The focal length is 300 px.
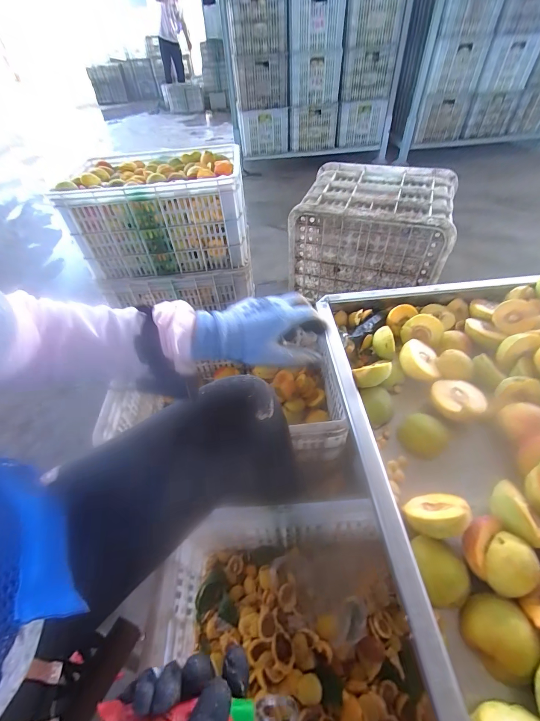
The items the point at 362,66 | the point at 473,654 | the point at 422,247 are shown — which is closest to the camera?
the point at 473,654

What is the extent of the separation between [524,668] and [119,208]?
3.629 ft

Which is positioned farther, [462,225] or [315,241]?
[462,225]

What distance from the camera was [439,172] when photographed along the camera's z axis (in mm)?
757

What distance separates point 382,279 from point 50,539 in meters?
0.75

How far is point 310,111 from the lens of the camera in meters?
2.10

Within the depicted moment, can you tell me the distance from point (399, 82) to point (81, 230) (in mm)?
2334

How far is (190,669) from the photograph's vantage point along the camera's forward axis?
0.24 meters

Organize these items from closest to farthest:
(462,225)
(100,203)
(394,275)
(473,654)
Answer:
(473,654), (394,275), (100,203), (462,225)

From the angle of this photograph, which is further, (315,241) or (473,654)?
(315,241)

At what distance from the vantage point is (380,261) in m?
0.71

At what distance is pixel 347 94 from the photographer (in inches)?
78.41

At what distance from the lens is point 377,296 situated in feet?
1.83

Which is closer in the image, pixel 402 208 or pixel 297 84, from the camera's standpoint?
pixel 402 208

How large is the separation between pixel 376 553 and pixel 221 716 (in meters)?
0.50

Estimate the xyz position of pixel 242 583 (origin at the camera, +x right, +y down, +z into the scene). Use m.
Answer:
(-0.053, 0.421, 0.570)

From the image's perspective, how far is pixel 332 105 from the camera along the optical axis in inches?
81.18

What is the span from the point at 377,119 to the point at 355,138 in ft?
0.58

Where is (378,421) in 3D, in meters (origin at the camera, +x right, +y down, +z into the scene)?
(0.155, 0.087, 0.433)

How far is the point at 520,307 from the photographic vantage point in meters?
0.50

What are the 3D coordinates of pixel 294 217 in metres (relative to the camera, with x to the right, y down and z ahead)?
(0.058, -0.333, 0.702)

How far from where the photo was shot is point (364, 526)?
1.752ft

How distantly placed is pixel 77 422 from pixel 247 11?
2.34 metres
